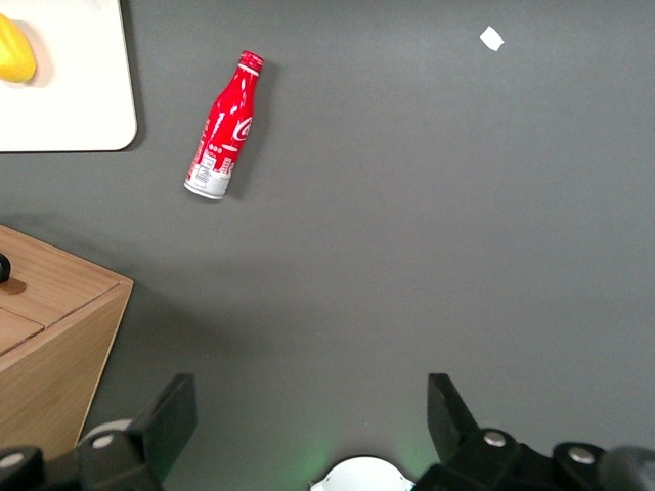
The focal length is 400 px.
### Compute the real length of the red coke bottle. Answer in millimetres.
185

